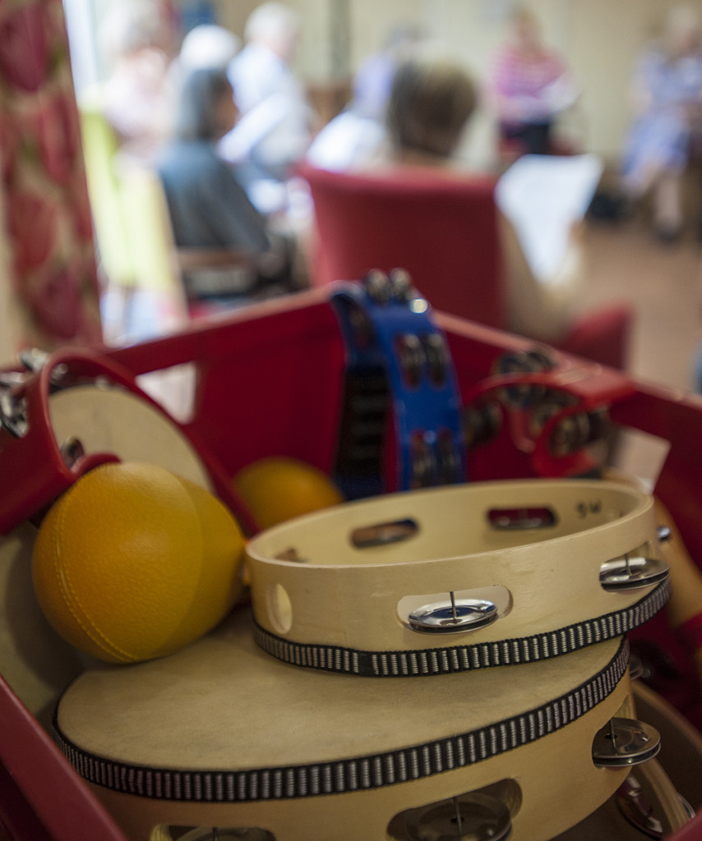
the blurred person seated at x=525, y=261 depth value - 2.9 m
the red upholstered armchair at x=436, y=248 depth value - 2.9 m
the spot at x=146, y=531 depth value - 1.3 m
